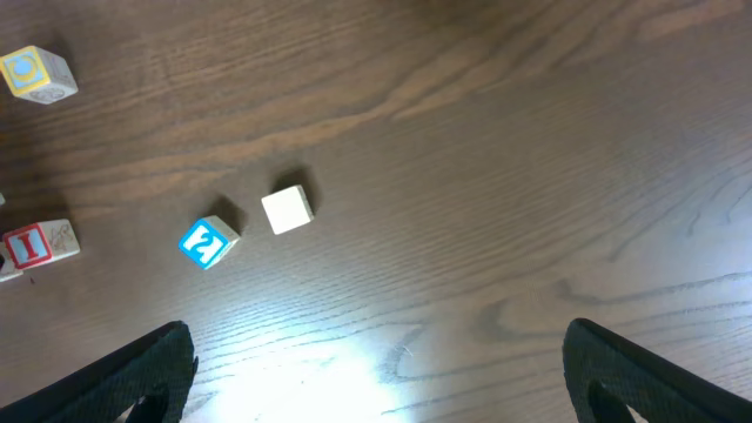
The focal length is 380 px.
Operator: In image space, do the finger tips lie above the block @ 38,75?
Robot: no
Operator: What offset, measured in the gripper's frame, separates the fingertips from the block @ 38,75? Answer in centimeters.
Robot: 25.0 centimetres left, 4.5 centimetres up and 22.3 centimetres forward
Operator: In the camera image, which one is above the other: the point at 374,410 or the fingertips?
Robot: the fingertips
